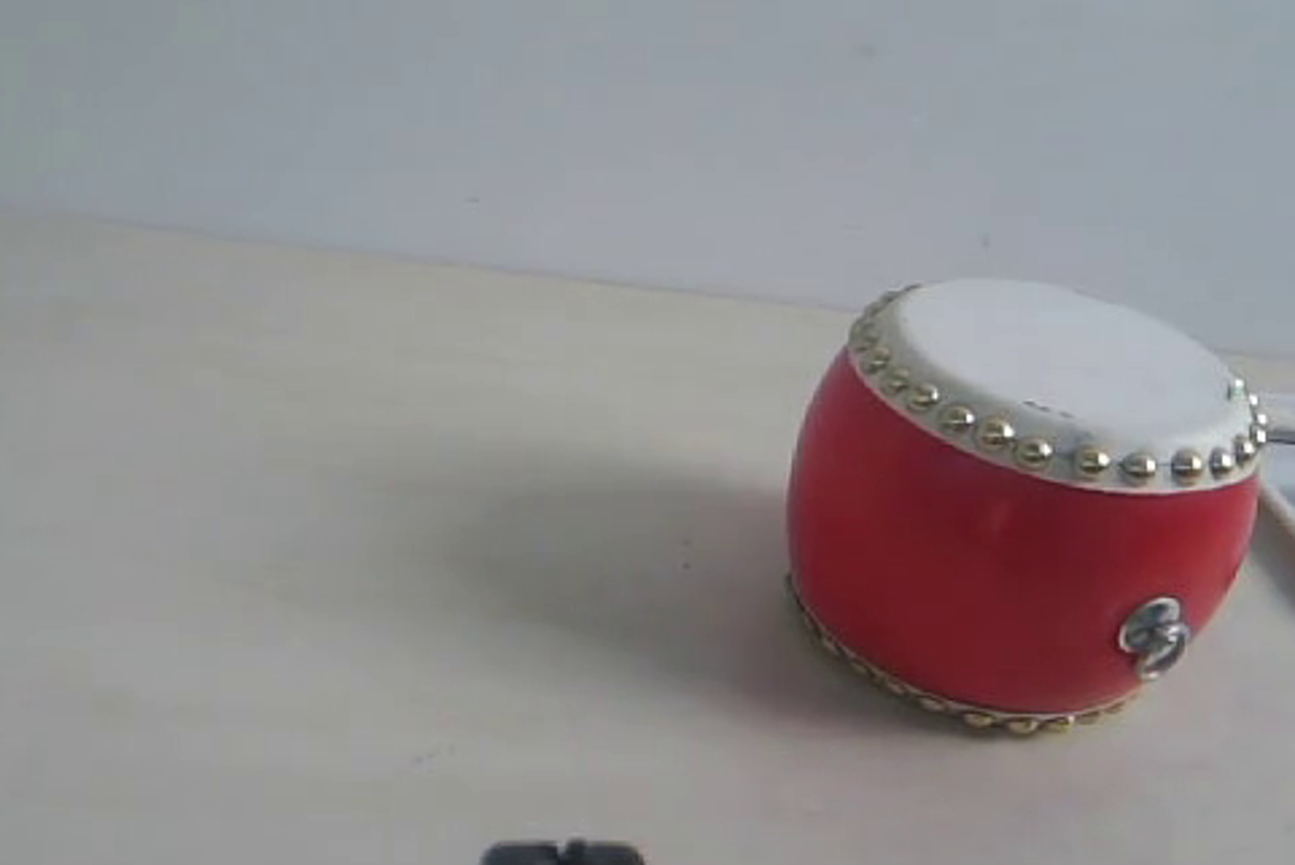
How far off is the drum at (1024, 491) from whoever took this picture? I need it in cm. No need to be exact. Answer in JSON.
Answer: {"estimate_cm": 35}
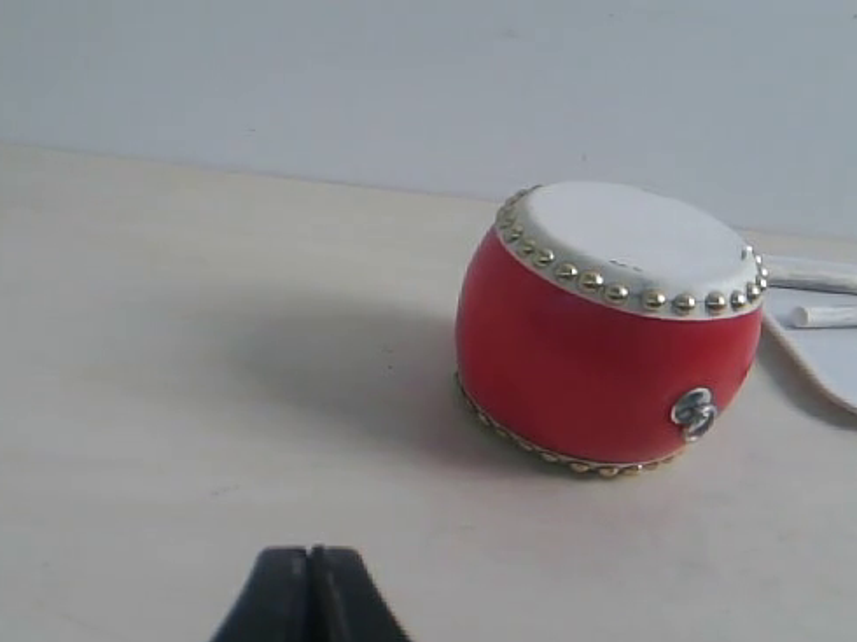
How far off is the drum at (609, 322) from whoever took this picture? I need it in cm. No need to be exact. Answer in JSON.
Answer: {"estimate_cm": 35}
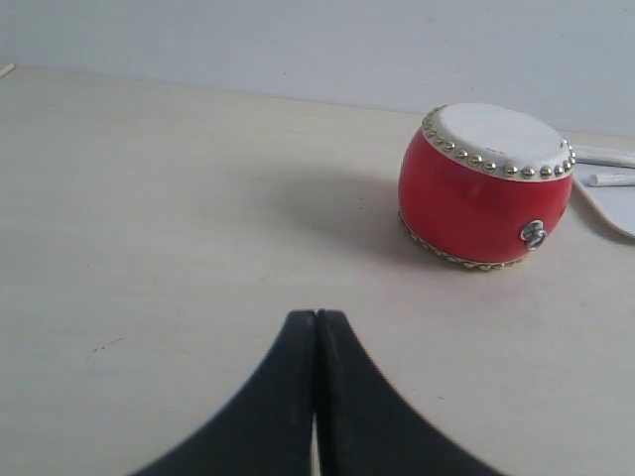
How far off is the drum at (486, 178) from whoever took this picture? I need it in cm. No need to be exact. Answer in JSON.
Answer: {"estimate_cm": 35}
